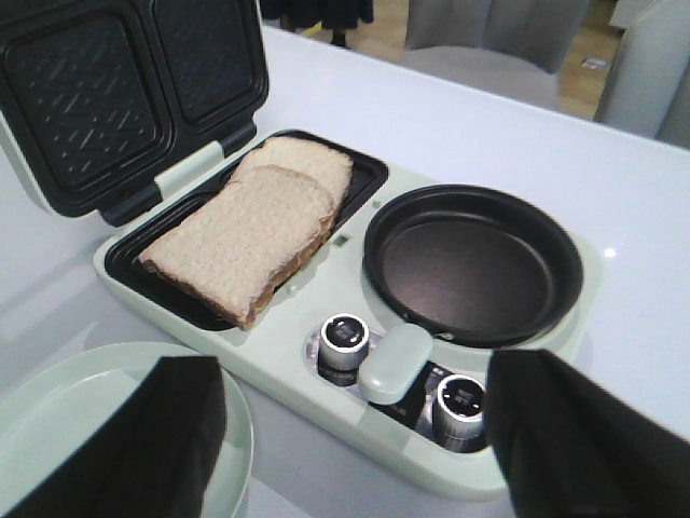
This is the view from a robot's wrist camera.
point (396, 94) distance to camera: 0.74 meters
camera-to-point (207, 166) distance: 0.50 meters
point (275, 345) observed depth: 0.36 meters
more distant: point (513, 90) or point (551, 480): point (513, 90)
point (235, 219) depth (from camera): 0.41 meters
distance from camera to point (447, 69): 1.49 meters
